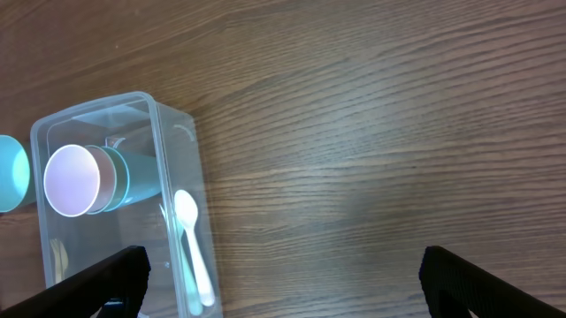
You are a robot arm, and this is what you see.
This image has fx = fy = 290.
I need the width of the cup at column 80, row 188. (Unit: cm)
roughly 7.9 centimetres

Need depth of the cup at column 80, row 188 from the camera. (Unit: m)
Estimated at 0.295 metres.

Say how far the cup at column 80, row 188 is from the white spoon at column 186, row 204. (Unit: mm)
Straight line: 126 millimetres.

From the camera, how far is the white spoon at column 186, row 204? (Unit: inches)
The white spoon at column 186, row 204 sits about 15.2 inches away.

